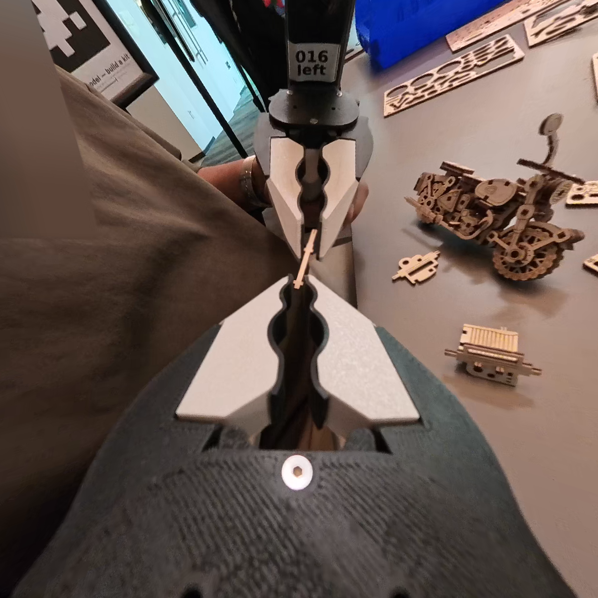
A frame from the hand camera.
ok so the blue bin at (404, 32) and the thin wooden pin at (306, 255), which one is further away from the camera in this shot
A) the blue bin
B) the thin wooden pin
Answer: A
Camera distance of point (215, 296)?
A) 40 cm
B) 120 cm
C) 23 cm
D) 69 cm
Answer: C
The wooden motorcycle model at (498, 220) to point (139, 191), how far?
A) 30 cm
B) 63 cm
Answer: A
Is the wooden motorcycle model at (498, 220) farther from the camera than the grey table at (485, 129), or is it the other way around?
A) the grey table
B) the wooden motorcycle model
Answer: A
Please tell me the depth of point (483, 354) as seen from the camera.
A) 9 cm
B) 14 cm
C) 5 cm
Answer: B
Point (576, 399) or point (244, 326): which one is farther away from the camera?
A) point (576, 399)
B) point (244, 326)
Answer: A
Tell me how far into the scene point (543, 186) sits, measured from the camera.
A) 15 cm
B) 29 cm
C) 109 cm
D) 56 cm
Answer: A
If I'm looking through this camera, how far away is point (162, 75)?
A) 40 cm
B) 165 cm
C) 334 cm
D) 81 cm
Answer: C
